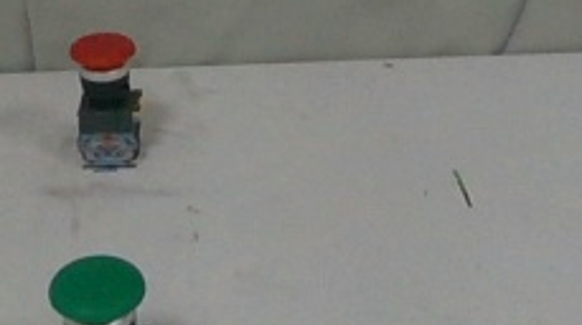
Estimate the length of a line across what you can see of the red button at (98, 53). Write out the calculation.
Physical span ~ 3.7 cm
Endpoints: (72, 53), (135, 53)
Span in pixels = 135 - 72 = 63 px
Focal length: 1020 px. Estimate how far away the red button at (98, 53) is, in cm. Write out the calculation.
Depth = focal length * physical span / span in pixels = 1020 * 3.7 / 63 = 59.9 cm
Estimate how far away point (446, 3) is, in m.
0.691
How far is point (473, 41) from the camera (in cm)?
71.3
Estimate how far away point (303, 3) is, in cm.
68.8
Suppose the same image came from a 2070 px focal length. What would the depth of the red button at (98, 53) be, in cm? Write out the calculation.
Depth = focal length * physical span / span in pixels = 2070 * 3.7 / 63 = 121.6 cm
